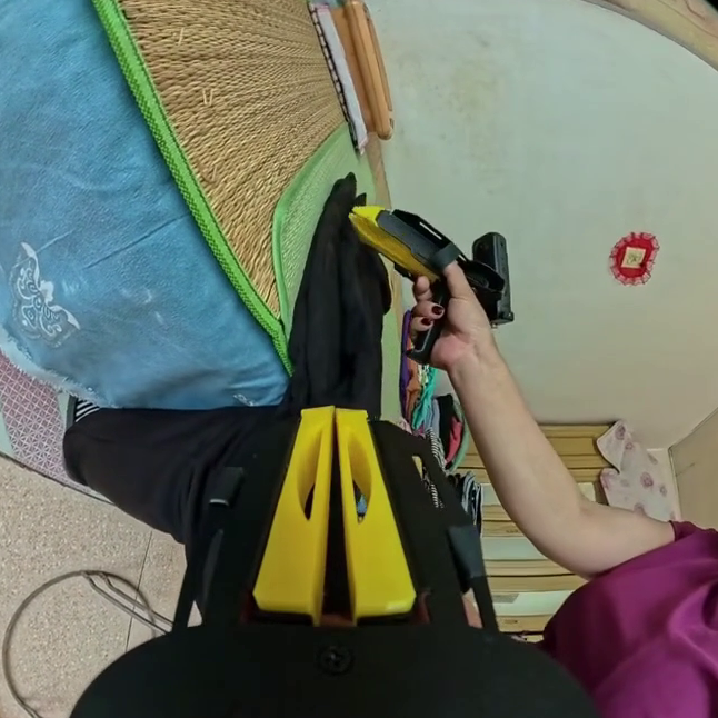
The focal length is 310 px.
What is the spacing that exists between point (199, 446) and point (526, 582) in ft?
10.986

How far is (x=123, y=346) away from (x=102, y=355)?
2.35 inches

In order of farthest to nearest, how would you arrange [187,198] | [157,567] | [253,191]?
[157,567] → [253,191] → [187,198]

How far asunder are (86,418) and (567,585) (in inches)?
149.48

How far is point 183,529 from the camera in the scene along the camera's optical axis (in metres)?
0.367

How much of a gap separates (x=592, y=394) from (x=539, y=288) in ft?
5.201

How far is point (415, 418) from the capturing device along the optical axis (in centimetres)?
214.8

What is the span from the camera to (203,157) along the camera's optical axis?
0.798 ft

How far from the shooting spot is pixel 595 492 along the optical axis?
2602mm

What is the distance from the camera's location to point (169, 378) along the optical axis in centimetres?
38.6

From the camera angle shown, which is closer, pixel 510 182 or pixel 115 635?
pixel 115 635

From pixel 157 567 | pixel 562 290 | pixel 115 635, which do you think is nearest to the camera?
pixel 115 635

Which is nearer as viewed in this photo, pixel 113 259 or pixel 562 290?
pixel 113 259

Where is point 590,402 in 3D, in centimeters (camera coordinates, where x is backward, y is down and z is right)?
(-287.6, 35.0, 253.3)

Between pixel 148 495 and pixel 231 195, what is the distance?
1.483ft

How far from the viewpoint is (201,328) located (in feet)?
1.022

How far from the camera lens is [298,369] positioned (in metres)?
0.390

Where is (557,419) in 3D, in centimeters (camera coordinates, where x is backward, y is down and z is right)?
(-321.2, 60.0, 233.0)

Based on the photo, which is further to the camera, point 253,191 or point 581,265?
point 581,265

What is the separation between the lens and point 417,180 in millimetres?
1655

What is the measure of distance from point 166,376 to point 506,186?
75.23 inches

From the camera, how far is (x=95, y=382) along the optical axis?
0.428m

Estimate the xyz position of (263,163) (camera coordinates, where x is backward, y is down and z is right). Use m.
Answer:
(-0.368, -0.263, -0.118)
